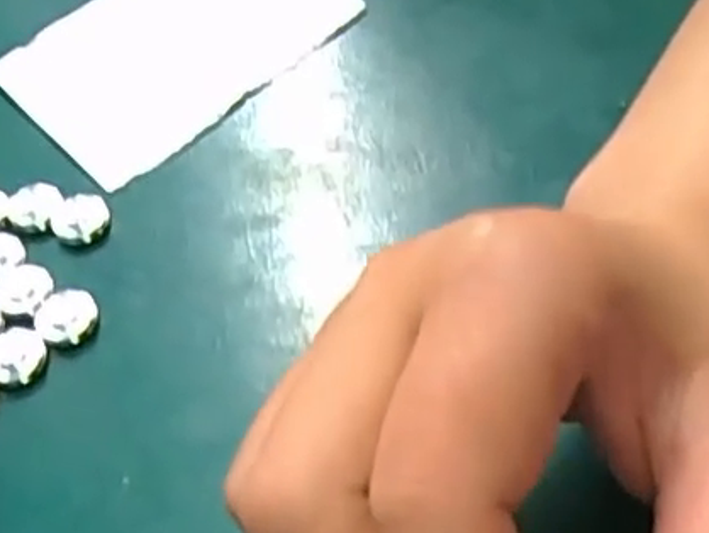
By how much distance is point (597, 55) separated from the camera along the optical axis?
1.018 ft

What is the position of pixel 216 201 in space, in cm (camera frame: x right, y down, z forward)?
(-3.9, -1.9, 29.7)

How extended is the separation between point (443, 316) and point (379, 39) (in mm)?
192

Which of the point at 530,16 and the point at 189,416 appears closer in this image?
the point at 189,416

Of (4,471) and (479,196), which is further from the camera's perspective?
(479,196)

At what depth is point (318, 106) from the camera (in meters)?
0.311

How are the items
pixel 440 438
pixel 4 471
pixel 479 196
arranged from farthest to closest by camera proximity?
pixel 479 196, pixel 4 471, pixel 440 438

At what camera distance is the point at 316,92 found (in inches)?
12.34

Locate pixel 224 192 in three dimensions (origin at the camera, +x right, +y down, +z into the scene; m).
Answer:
(-0.037, -0.021, 0.298)

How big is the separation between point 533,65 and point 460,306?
18.2 centimetres

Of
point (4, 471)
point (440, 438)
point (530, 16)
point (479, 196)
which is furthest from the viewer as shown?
point (530, 16)

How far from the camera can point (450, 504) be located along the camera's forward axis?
0.133m

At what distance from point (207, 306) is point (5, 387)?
55 mm

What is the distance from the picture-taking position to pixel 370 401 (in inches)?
5.82

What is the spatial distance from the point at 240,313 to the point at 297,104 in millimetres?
72

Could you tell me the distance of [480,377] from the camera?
138mm

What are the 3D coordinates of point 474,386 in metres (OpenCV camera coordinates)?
(0.016, 0.016, 0.137)

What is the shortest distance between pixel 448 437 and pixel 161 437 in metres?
0.137

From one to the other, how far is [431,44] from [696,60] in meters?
0.098

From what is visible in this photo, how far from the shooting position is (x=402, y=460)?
5.32 inches

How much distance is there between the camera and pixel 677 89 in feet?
0.763

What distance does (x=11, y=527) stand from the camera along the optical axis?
9.77 inches

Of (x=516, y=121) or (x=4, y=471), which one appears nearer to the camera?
(x=4, y=471)
